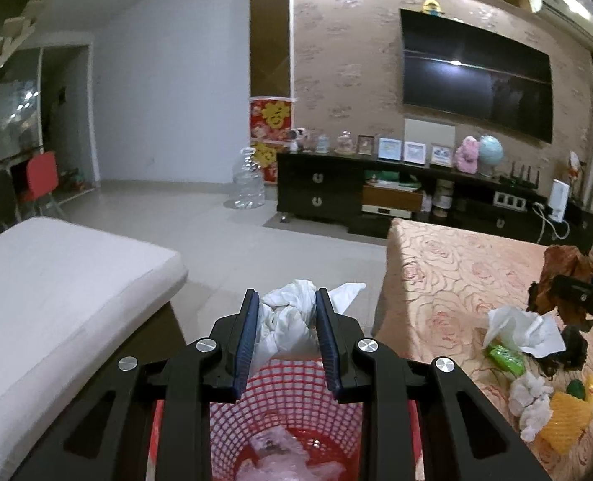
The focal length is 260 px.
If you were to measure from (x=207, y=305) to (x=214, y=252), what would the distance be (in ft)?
1.377

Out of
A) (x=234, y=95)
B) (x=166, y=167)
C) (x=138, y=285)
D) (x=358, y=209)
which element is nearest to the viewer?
(x=138, y=285)

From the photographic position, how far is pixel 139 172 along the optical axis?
95.27 inches

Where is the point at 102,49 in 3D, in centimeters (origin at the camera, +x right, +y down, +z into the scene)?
(-237.3, -236.5, 183.7)

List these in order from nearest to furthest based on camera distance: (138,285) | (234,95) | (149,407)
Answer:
1. (149,407)
2. (138,285)
3. (234,95)

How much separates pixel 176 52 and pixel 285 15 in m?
1.077

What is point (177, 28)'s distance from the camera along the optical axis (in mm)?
1596

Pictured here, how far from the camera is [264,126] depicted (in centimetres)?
180.8

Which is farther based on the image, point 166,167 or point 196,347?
point 166,167

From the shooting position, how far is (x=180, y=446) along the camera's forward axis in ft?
0.126

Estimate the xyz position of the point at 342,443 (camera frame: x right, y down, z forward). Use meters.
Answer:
(0.062, 0.255, 0.249)

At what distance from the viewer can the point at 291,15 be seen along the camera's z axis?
1.360m

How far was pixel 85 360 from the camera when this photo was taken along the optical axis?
240 mm

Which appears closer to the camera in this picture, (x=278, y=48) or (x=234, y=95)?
(x=278, y=48)

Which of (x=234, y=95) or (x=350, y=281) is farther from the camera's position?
(x=234, y=95)

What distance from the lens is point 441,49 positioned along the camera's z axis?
1.111 m

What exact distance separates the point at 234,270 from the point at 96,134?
9.843 ft

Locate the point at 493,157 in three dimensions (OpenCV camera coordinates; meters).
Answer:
(1.167, -0.477, 1.135)

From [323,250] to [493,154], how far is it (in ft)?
3.854

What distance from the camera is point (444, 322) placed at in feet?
1.068

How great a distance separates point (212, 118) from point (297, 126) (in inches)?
29.92

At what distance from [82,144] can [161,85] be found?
1.774 m

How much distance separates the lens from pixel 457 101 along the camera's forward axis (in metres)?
1.247
